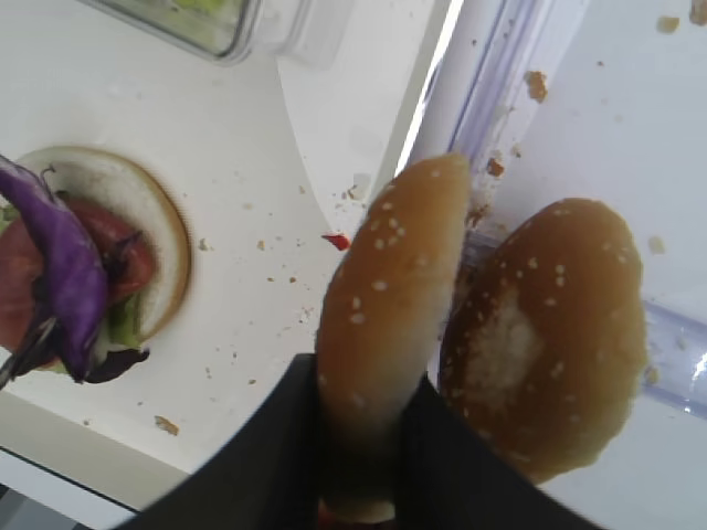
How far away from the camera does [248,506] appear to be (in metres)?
0.065

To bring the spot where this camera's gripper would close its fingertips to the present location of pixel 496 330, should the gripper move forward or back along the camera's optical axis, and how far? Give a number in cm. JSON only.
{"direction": "forward", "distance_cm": 2.9}

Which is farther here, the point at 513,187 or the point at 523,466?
the point at 513,187

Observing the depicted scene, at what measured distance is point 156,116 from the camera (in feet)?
0.729

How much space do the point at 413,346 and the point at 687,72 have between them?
15.0cm

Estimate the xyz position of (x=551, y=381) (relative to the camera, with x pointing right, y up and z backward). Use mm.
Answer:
(47, -32, -131)

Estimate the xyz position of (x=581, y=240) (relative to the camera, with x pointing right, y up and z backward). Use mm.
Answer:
(57, 2, -137)

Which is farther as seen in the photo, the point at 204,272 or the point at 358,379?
the point at 204,272

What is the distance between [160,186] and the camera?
230 millimetres

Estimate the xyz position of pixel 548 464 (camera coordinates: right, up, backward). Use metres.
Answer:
(0.049, -0.055, -0.139)

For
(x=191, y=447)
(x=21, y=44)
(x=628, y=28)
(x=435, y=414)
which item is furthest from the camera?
(x=191, y=447)

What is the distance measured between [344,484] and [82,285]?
0.144 metres

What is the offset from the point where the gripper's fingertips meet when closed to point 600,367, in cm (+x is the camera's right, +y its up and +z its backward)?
(5.6, 0.6, -0.6)

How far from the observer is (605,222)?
0.139 metres

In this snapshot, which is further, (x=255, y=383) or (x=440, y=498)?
(x=255, y=383)

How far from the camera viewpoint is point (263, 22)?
7.89 inches

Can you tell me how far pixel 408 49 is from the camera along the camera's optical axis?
0.194 meters

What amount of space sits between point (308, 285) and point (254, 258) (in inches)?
1.02

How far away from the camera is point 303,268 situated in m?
0.227

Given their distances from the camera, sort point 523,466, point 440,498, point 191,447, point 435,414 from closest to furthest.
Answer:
point 440,498 < point 435,414 < point 523,466 < point 191,447

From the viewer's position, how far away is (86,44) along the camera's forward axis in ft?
0.724

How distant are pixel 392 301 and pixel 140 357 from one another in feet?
0.669

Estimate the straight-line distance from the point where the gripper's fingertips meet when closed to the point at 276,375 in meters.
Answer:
0.134

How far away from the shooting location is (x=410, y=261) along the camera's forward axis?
92 mm

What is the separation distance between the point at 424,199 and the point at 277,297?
0.146 meters

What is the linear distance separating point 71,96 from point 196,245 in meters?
0.080

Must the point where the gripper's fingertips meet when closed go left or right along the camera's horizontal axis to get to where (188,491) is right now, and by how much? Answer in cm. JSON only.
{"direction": "left", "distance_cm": 2.1}
